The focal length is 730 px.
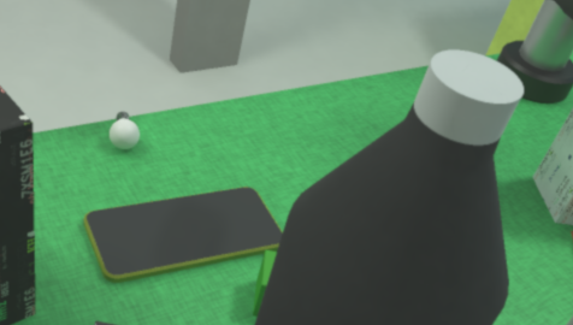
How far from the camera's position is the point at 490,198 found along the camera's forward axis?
9.74 inches

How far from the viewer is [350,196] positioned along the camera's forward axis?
253mm

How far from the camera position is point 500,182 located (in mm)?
741

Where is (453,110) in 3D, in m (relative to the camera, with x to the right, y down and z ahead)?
(0.051, -0.016, 0.226)

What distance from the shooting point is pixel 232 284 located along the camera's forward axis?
557 millimetres

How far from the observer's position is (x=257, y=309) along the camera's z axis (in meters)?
0.53

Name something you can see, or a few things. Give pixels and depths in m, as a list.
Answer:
- bottle (382, 289): 0.245 m
- bulb (124, 131): 0.636 m

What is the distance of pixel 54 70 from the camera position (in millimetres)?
1880

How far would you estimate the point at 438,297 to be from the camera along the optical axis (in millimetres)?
245

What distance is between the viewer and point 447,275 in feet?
0.80
